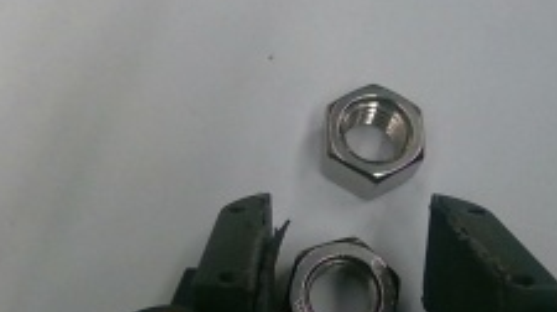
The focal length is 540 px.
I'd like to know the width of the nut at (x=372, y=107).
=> 2.1 cm
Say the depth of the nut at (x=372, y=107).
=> 11.8 cm
